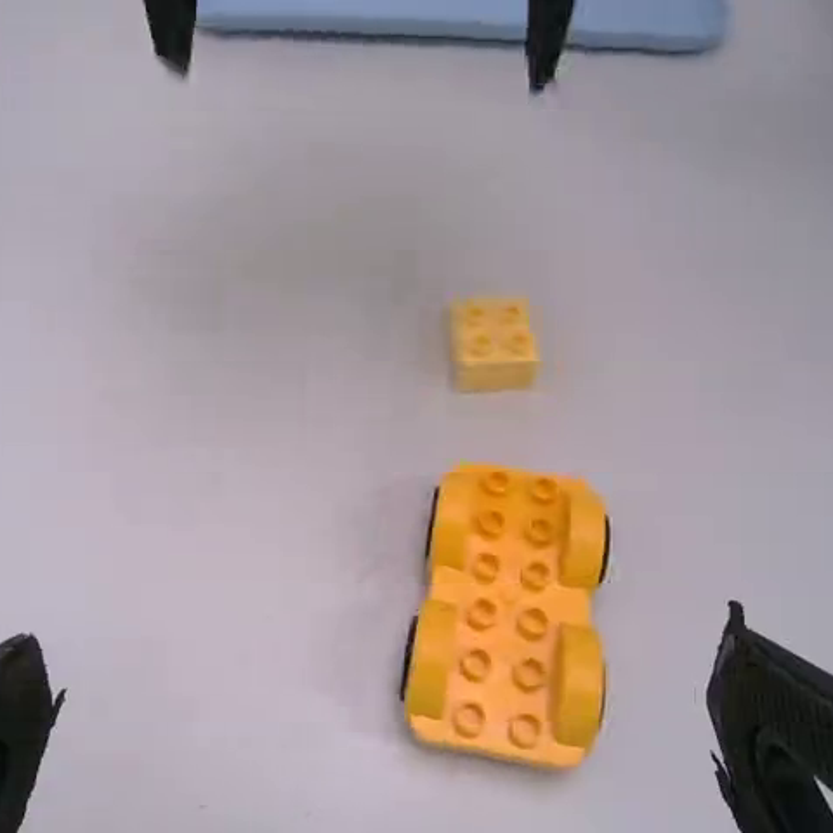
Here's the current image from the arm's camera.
[request] sideways + vertical offset from gripper axis to the yellow block located at column 507, row 672
[cm]
[reply] right by 3.9; down by 8.5
[request] Straight-line distance, gripper fingertips to the yellow rectangular plastic brick located at column 495, row 356 (cm)? Number only.
[reply] 20.2
